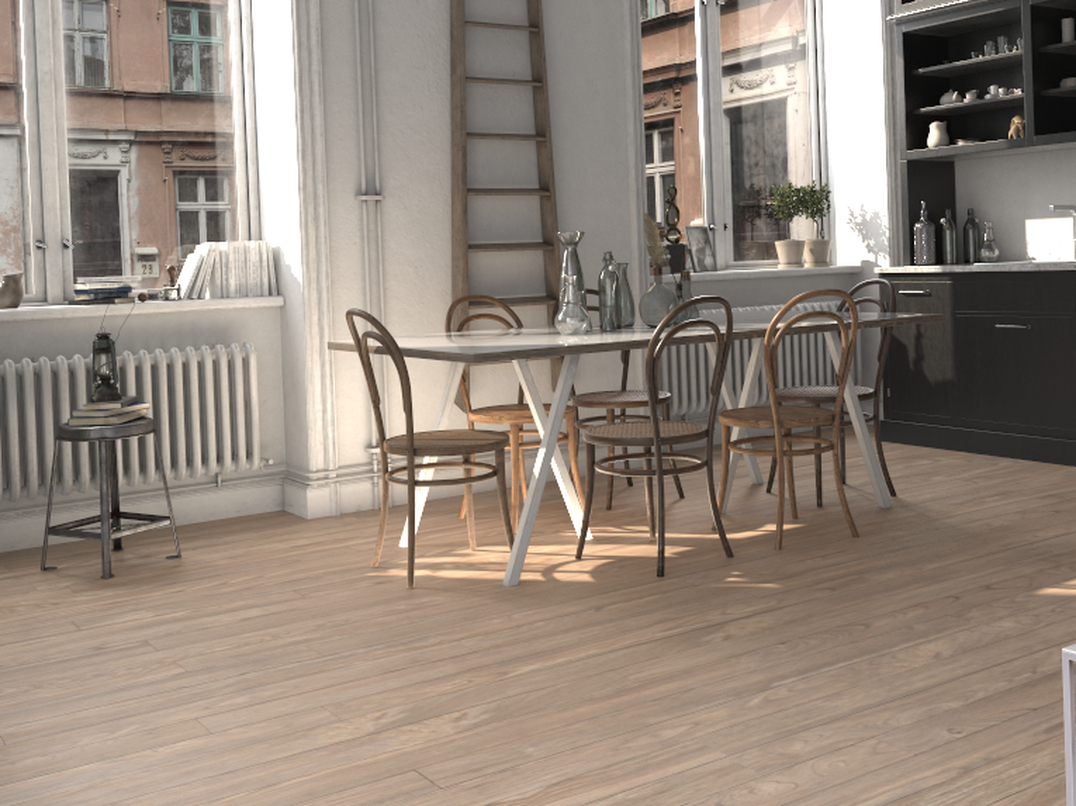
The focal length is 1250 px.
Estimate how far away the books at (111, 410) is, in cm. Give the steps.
Edge pixels: (73, 410), (150, 408)
True size ~ 28.8 cm
Size in pixels = sqrt((150 - 73)**2 + (410 - 408)**2) = 77 px
Depth = focal length * true size / size in pixels = 1250 * 28.8 / 77 = 467.5 cm
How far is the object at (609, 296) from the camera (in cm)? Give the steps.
Edge pixels: (607, 251), (611, 331)
True size ~ 31.1 cm
Size in pixels = sqrt((611 - 607)**2 + (331 - 251)**2) = 80 px
Depth = focal length * true size / size in pixels = 1250 * 31.1 / 80 = 485.9 cm
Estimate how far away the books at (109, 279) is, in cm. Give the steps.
Edge pixels: (76, 279), (143, 279)
True size ~ 27.8 cm
Size in pixels = 143 - 76 = 67 px
Depth = focal length * true size / size in pixels = 1250 * 27.8 / 67 = 518.7 cm
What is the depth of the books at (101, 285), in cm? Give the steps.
Edge pixels: (73, 284), (136, 284)
True size ~ 26.1 cm
Size in pixels = 136 - 73 = 63 px
Depth = focal length * true size / size in pixels = 1250 * 26.1 / 63 = 517.9 cm
